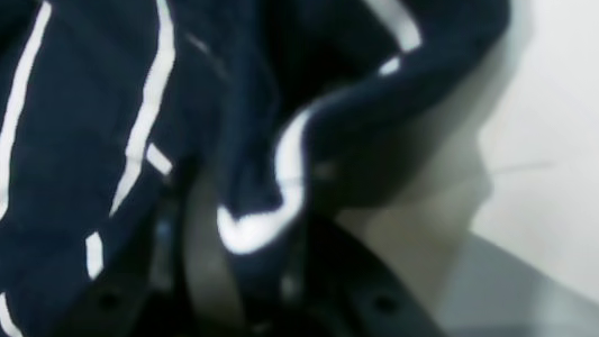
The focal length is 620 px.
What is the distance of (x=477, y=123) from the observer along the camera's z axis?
0.319 ft

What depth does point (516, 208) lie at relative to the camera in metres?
0.10

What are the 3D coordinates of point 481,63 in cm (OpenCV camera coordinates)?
(2.5, -1.4, 9.3)

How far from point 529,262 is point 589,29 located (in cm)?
3.6

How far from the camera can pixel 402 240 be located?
10.5 cm

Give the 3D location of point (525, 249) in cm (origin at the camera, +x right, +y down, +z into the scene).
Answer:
(3.6, 1.3, 10.2)

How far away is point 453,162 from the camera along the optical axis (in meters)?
0.10

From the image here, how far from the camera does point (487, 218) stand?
10.3cm

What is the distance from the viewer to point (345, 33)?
0.319 feet

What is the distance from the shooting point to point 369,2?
95 mm

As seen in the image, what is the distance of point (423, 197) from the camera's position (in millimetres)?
103

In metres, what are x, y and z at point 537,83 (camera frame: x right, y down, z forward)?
(0.034, -0.012, 0.096)

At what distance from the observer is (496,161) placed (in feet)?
0.33

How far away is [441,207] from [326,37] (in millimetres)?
33

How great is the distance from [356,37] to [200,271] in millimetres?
42
